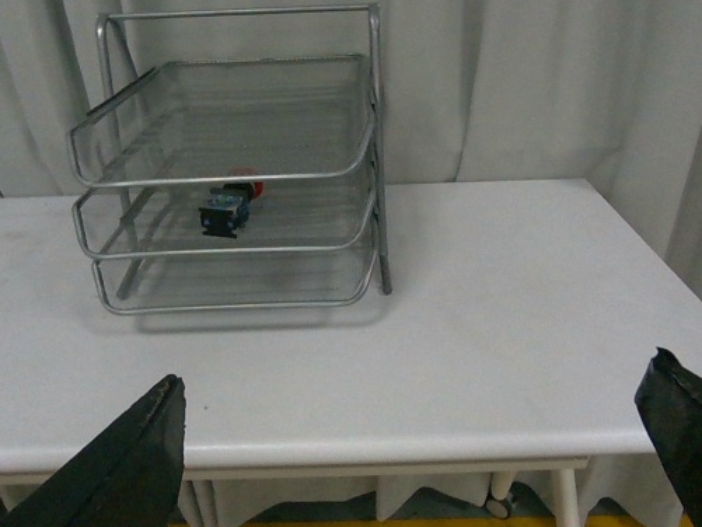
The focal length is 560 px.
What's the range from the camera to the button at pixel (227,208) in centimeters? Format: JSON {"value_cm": 54.2}
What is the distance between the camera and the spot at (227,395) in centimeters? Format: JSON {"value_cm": 45.1}
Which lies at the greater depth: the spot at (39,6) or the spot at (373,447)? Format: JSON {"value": "spot at (39,6)"}
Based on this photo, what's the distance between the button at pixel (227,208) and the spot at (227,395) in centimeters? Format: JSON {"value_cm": 18.6}
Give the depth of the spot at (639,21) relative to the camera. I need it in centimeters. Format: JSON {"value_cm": 64.2}
